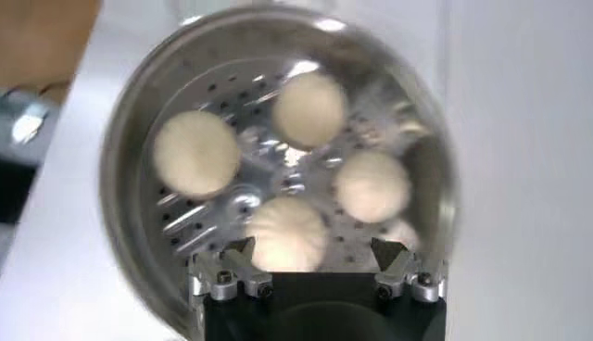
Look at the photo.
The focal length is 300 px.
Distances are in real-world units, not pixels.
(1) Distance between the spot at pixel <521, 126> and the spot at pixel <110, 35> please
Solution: 23.8 inches
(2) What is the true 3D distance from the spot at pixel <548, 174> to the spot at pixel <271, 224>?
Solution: 15.1 inches
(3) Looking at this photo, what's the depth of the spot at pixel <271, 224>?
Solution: 10.3 inches
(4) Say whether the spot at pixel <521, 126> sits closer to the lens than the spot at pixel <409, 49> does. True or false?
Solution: true
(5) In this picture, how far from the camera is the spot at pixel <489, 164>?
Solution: 17.4 inches
